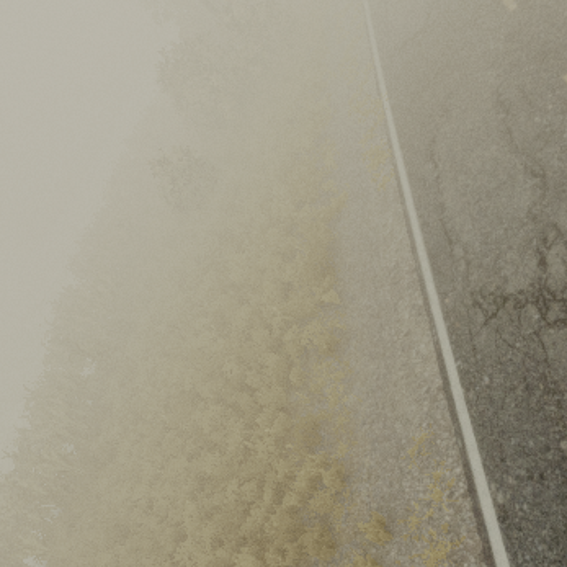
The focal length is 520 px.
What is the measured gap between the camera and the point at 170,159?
74.6 ft

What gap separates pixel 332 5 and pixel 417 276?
1833cm

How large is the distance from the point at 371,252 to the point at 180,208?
1312cm

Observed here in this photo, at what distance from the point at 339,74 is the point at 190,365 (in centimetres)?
1098

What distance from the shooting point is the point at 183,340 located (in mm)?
16859

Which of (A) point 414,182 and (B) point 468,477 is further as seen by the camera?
(A) point 414,182

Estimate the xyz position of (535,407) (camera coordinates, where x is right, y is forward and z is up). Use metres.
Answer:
(3.18, 6.03, -1.57)

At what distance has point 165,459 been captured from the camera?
43.6 ft

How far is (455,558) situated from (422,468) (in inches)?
54.7

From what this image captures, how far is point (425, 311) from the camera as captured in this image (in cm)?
882

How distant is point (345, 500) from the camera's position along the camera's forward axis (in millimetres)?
7960

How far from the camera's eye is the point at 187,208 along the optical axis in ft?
75.6

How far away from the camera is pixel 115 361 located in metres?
19.5

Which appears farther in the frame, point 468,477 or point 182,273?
point 182,273

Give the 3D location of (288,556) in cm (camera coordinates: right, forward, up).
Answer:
(10, 790, -430)

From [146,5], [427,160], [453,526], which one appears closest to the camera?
[453,526]

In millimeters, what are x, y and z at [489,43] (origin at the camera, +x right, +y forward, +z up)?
(4619, 11562, 5267)

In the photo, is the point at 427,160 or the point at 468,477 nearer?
the point at 468,477

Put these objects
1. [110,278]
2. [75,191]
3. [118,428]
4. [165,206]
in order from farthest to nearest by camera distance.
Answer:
[75,191], [165,206], [110,278], [118,428]
